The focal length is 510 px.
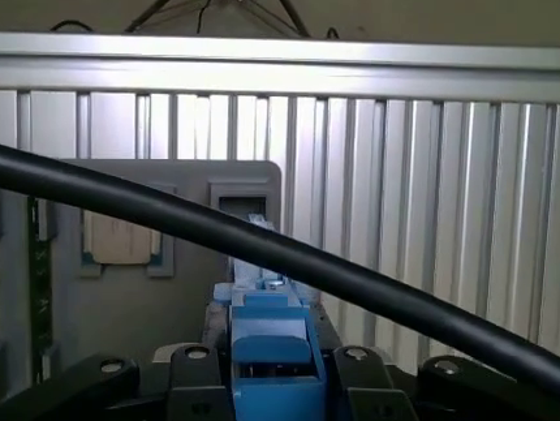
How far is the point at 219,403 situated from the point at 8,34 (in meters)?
0.312

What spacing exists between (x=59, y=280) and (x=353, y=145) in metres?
0.218

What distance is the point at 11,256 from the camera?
0.323 m

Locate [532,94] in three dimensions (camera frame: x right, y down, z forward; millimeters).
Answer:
(172, -80, 367)

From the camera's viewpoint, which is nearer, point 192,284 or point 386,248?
point 192,284

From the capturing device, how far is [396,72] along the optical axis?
35.3 centimetres

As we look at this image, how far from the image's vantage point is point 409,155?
36.1 centimetres

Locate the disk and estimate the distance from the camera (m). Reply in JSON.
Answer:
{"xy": [271, 357], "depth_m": 0.110}

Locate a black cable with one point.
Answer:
(69,180)

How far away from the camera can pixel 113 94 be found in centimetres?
32.5

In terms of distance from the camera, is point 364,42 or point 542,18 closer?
point 364,42

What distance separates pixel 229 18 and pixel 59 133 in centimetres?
83.3

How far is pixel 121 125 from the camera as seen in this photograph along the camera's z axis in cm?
32.8

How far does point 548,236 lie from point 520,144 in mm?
69

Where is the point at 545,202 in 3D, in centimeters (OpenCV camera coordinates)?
(18.5, -0.6, 37.9)

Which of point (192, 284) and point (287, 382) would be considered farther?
point (192, 284)

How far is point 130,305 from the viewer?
1.105 ft

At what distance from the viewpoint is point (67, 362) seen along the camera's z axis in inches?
13.19

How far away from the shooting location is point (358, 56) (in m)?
0.346
